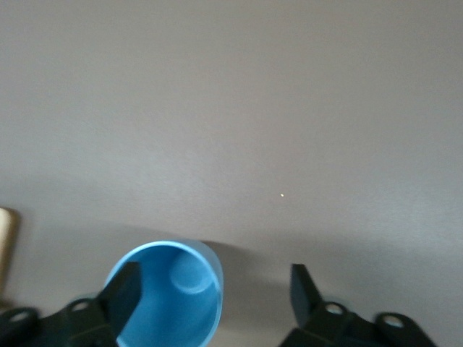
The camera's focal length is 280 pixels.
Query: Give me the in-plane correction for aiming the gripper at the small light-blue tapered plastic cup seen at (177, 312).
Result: left by 4.0 cm, down by 6.7 cm
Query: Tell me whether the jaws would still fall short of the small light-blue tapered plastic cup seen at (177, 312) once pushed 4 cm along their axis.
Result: yes
